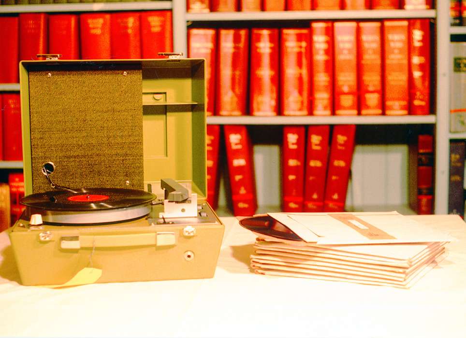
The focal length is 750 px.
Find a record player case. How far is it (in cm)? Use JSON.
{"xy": [115, 155], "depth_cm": 172.2}
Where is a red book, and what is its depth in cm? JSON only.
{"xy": [419, 66], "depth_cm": 237.8}
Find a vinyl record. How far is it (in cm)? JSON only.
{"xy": [87, 199], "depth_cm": 155.5}
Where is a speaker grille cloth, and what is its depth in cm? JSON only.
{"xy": [87, 128], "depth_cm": 171.3}
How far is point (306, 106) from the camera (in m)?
2.41
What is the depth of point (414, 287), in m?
1.43
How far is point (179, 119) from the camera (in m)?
1.81
